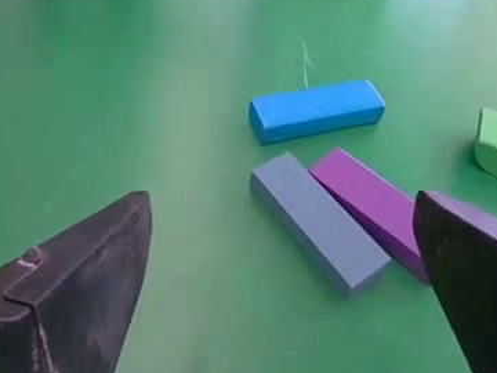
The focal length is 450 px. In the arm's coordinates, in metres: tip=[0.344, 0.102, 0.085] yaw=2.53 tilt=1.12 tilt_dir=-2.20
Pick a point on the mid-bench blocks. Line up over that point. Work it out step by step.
Mid-bench blocks: at (343, 191)
Spot straight below the gripper: (268, 352)
Gap right in the picture: about 0.036 m
Gap up in the picture: about 0.069 m
Picture right, in the arm's axes = (cos(yaw), sin(yaw)) = (cos(2.53), sin(2.53)) = (-0.819, 0.574)
Picture up, in the arm's axes = (-sin(yaw), cos(yaw)) = (-0.574, -0.819)
Move = gap right * picture right + gap up * picture up = 0.036 * (-0.819, 0.574) + 0.069 * (-0.574, -0.819) = (-0.069, -0.036) m
New position = tip + move = (0.344, 0.102) + (-0.069, -0.036) = (0.275, 0.066) m
Length of the move = sqrt((-0.069)^2 + (-0.036)^2) = 0.078 m
Lined up before moving (within 0.02 m)? 0.078 >= 0.02, so no
